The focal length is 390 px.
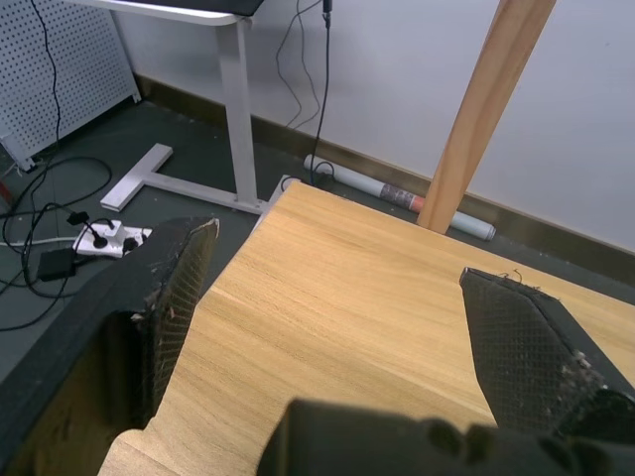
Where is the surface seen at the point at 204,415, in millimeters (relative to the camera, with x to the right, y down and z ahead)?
(-58, 92, 201)

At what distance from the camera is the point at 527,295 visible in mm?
80

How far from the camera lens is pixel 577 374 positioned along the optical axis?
6.4cm

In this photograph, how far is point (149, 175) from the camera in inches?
47.10

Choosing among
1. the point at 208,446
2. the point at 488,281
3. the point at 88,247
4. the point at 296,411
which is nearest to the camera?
the point at 296,411

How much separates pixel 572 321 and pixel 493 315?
0.016 meters

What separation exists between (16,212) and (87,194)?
0.220 m

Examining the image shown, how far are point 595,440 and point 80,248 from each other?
3.955 ft

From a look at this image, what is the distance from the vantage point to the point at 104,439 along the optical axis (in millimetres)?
69

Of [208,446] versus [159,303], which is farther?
[208,446]

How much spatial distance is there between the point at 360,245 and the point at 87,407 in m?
0.225

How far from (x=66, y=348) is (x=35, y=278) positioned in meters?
1.200

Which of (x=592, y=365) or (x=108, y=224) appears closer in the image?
(x=592, y=365)

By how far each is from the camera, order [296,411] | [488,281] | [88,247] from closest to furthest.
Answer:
[296,411] → [488,281] → [88,247]

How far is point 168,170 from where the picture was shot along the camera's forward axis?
125.9cm

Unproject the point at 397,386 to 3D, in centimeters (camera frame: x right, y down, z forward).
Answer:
(4.4, 8.2, 21.6)

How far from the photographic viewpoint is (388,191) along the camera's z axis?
3.533 feet

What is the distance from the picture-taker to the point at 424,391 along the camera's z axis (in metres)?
0.214

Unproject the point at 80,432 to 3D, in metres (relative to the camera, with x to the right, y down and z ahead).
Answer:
(-0.040, 0.033, 0.064)

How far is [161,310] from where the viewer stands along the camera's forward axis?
0.212 ft

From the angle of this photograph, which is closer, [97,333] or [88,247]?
[97,333]

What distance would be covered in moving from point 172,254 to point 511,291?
0.070 metres

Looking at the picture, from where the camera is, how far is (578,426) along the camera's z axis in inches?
2.48
